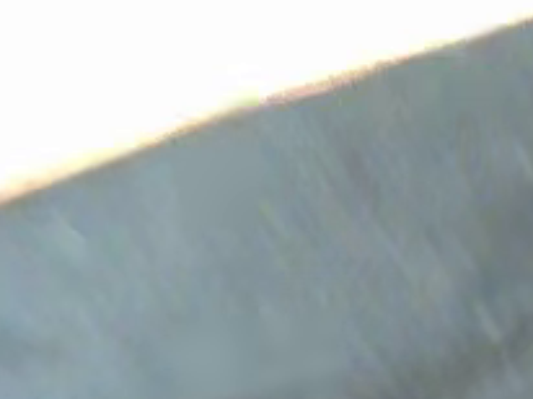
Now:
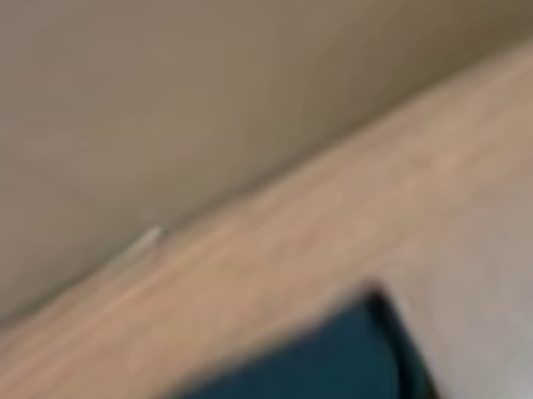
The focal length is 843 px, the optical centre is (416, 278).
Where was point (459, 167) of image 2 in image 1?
out of view
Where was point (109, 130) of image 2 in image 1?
out of view
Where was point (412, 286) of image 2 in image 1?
out of view
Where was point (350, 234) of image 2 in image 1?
out of view
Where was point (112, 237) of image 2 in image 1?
out of view
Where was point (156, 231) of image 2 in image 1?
out of view
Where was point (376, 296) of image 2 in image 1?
out of view
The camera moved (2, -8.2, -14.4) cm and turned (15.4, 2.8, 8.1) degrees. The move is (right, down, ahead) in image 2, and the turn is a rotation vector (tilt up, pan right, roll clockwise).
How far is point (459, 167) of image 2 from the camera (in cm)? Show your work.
Match in image 1: out of view, so can't triangulate
Estimated depth ≈ 32.5 cm
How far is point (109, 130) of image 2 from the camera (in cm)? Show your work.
Match in image 1: out of view, so can't triangulate
Estimated depth ≈ 31.4 cm
